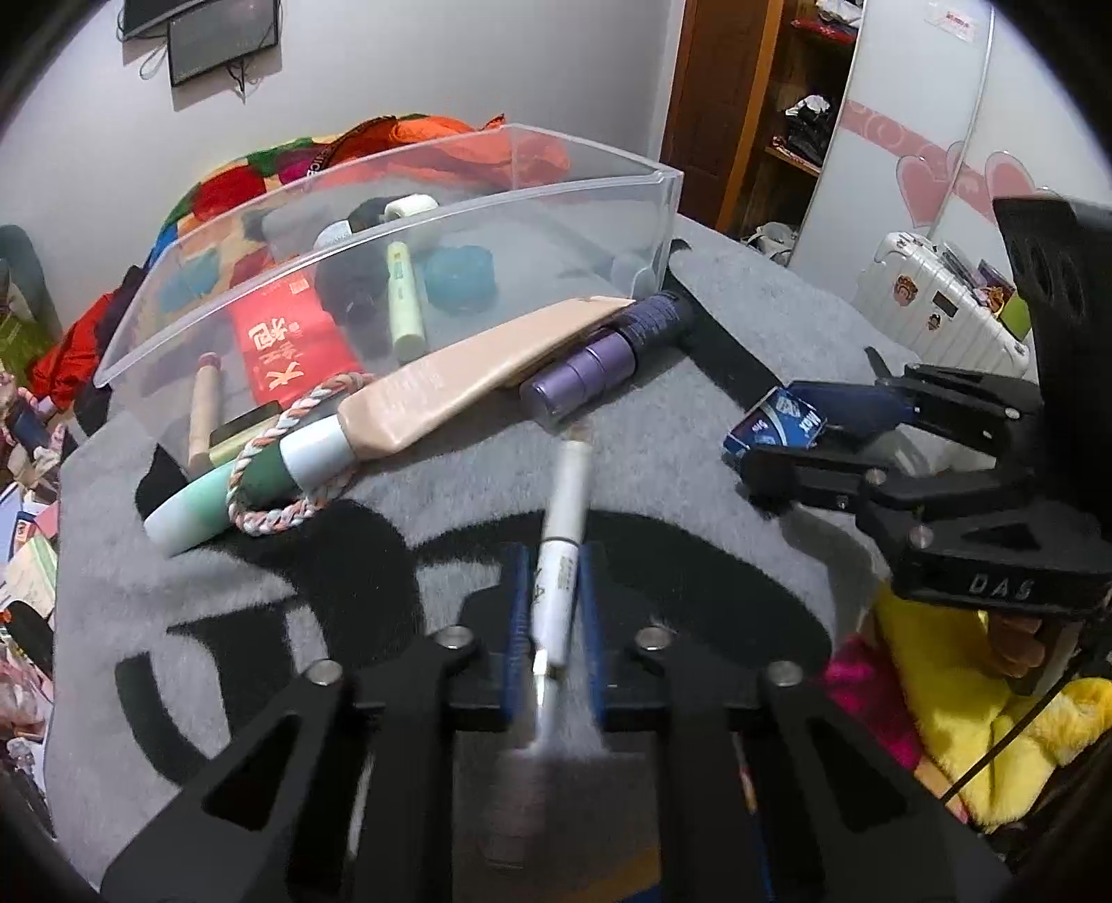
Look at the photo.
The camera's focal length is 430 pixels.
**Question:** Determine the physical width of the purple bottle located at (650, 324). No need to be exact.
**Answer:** 0.02 m.

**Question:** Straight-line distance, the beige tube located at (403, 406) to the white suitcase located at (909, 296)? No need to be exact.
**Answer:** 0.79 m.

